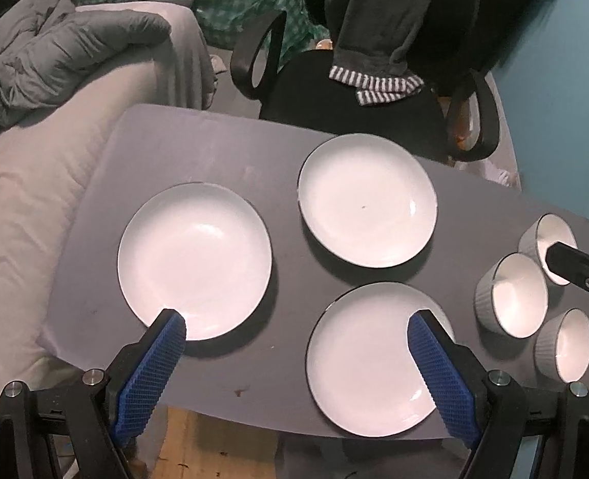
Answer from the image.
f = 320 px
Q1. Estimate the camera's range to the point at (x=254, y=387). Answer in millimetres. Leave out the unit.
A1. 312

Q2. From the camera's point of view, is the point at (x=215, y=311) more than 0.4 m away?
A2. no

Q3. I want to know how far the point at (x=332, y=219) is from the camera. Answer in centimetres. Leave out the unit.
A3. 36.8

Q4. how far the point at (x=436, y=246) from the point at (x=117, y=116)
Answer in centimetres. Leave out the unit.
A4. 81.0

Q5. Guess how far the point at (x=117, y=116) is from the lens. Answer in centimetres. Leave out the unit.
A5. 70.1

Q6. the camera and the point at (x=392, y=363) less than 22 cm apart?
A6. no

